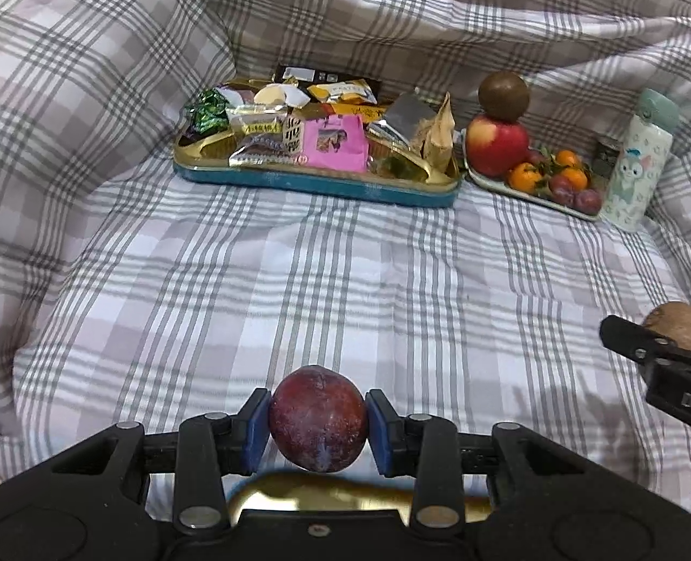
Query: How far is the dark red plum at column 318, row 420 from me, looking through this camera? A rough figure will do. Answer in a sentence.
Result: I'd say 12cm.
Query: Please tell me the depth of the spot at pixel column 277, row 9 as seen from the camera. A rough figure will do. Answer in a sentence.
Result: I'd estimate 41cm.
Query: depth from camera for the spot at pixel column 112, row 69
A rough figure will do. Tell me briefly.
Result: Looks like 30cm.
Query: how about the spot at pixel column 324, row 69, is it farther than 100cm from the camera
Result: No
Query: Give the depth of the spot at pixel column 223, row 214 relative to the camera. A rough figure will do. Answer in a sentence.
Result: Its depth is about 36cm.
